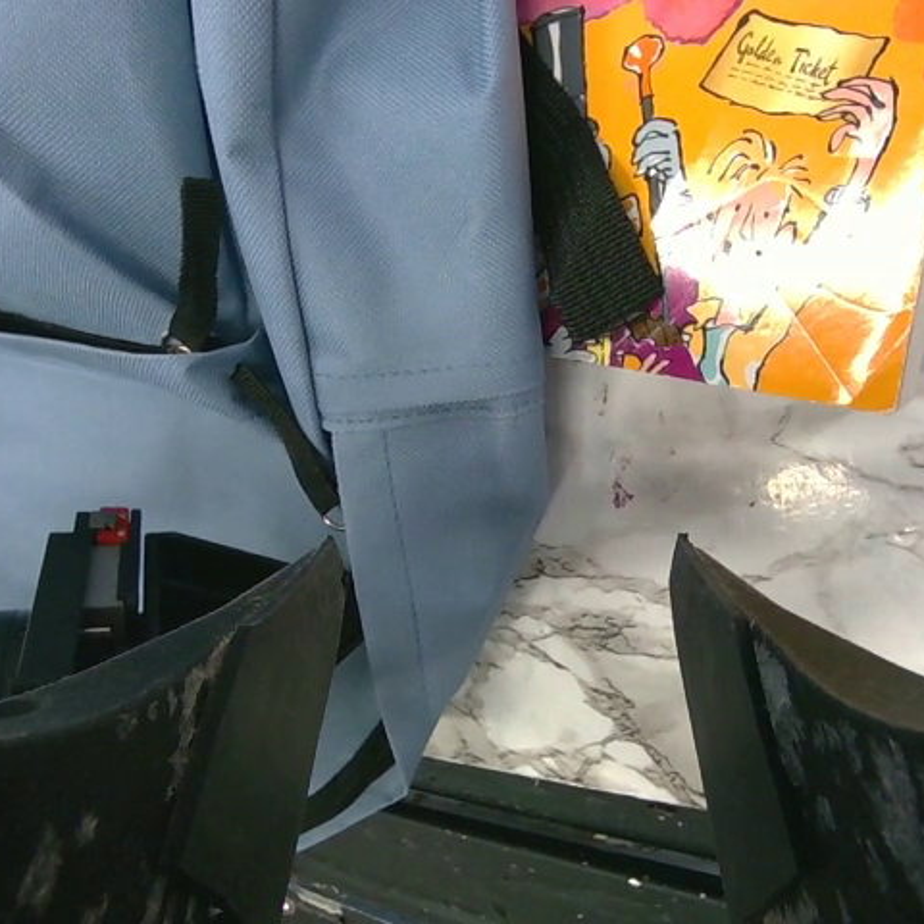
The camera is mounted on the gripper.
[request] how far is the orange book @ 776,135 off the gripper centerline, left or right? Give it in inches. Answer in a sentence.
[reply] The side offset from the fingertips to the orange book @ 776,135 works out to 2.3 inches to the right.
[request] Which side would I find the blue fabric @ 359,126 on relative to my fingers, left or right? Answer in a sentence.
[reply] To center on the blue fabric @ 359,126, the arm must translate left.
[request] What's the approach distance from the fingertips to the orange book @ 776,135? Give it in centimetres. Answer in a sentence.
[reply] The fingertips would draw level with the orange book @ 776,135 after a forward move of 7.6 centimetres.
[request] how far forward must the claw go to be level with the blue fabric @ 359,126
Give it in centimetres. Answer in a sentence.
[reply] The forward distance from the fingertips along the approach axis to the blue fabric @ 359,126 is 9.7 centimetres.
